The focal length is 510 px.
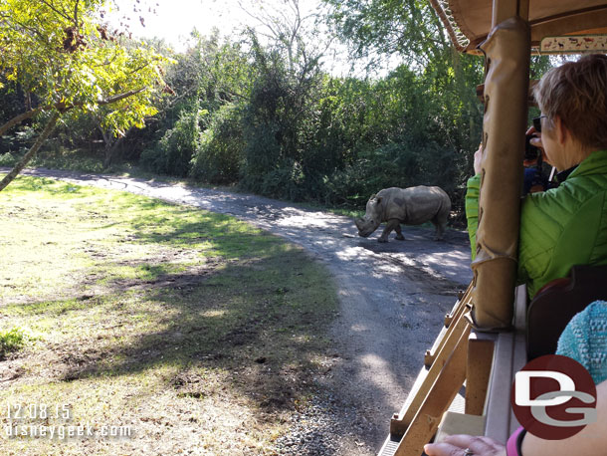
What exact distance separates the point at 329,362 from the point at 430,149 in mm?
12348

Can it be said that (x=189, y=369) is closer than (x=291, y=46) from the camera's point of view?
Yes

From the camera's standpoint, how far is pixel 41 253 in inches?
368

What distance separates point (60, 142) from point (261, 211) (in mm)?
21141

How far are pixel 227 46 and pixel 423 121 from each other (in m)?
11.0

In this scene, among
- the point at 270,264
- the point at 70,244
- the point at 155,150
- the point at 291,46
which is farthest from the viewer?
the point at 155,150

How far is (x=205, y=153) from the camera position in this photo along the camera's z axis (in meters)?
23.7

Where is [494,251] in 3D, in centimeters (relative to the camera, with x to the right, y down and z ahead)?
(67, 8, 179)

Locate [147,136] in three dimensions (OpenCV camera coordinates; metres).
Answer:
(-9.29, -5.43, 30.53)

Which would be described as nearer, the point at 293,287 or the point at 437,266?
the point at 293,287

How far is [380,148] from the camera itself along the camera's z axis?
57.6 feet

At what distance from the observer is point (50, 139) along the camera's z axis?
31.1 m

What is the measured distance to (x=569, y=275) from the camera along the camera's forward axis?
5.46ft

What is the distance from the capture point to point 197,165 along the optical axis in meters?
23.9

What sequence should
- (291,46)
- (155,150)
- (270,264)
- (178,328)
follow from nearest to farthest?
(178,328) → (270,264) → (291,46) → (155,150)

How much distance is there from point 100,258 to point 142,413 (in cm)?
610

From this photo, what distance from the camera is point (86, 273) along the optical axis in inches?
314

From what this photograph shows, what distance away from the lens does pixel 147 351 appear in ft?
15.9

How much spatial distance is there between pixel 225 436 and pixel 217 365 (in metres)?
1.14

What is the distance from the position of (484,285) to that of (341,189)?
52.7 ft

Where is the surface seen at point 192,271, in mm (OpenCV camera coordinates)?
(-1798, 701, 8289)

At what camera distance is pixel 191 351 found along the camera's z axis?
15.8 ft

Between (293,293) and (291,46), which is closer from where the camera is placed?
(293,293)
